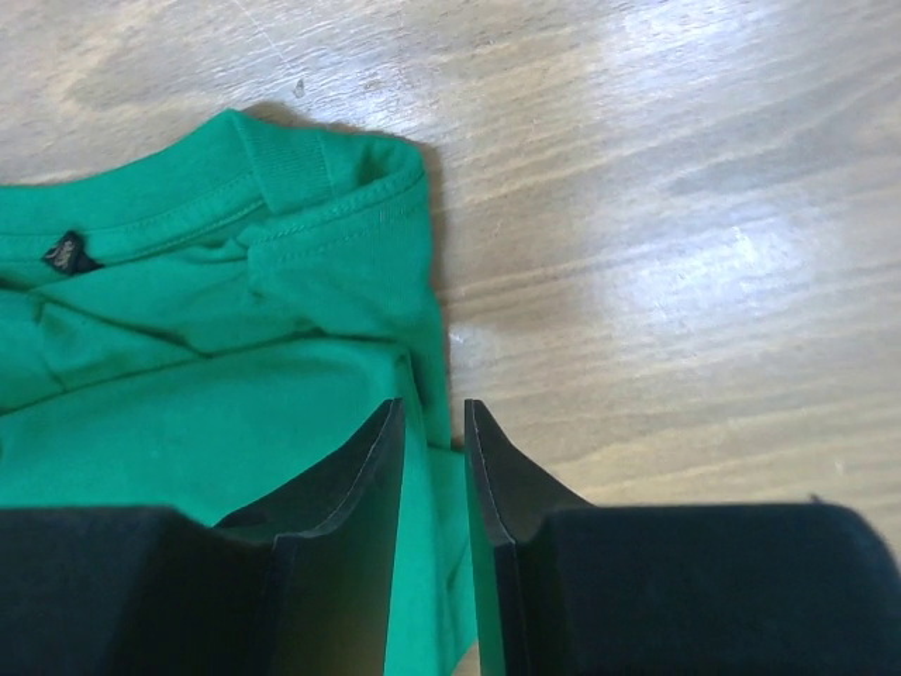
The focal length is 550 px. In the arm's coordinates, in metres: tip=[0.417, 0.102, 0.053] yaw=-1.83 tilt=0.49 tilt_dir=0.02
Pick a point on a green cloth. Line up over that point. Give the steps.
Green cloth: at (261, 306)
Where the gripper would land: (449, 364)
Offset right in the image ~ -0.058 m
Offset up in the image ~ 0.021 m
Image right, in the arm's axes = (cos(yaw), sin(yaw)) = (cos(-1.83), sin(-1.83)) = (-0.256, -0.967)
Image up, in the arm's axes = (-sin(yaw), cos(yaw)) = (0.967, -0.256)
Move = offset right * image right + offset up * image up = -0.058 * (-0.256, -0.967) + 0.021 * (0.967, -0.256) = (0.035, 0.051) m
Goal = tip + move = (0.417, 0.102) + (0.035, 0.051) = (0.452, 0.153) m
Distance to move = sqrt(0.035**2 + 0.051**2) = 0.062 m
Lined up already (within 0.02 m)? 0.062 >= 0.02, so no
